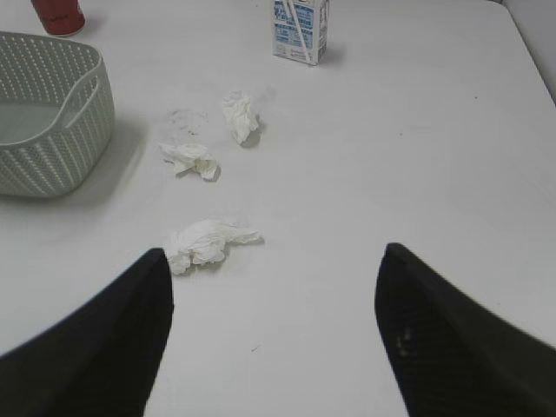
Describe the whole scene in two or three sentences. A white tabletop holds several crumpled white pieces that look like tissue or thin plastic. A gray basket sits at the left edge, with a dark red object partly visible in the top left corner and a blue-and-white box-like carton at the top. Two dark gripper fingers reach in from the bottom of the view.
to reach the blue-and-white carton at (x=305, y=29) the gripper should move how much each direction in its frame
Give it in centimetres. right 4.3 / up 3.9 / forward 43.7
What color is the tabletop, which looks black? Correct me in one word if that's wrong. White
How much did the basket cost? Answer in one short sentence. The photo doesn't show what the basket cost, so I can't tell.
